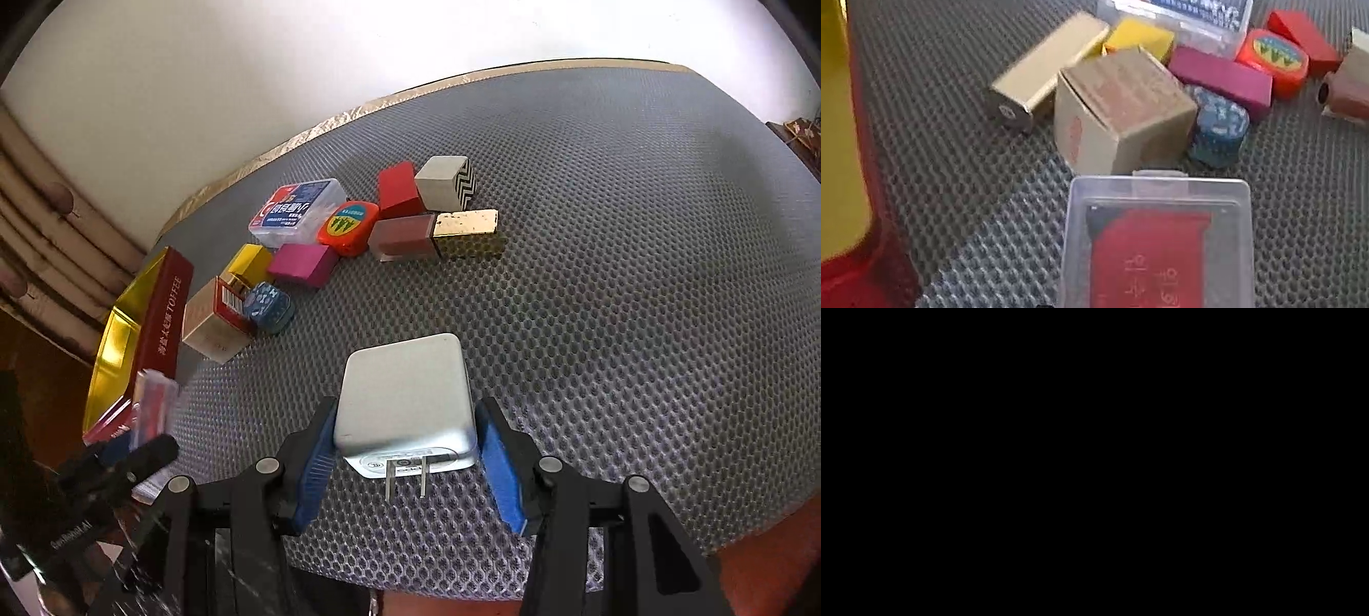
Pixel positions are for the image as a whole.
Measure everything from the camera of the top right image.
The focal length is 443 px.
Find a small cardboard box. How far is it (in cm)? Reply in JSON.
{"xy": [1119, 116], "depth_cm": 17.4}
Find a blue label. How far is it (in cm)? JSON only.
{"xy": [1177, 7], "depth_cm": 24.9}
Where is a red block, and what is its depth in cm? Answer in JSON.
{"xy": [1303, 40], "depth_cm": 29.0}
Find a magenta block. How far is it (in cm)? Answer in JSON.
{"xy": [1221, 74], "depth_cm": 24.9}
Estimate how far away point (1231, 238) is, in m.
0.12
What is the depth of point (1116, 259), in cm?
11.9
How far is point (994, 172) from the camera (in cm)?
20.0
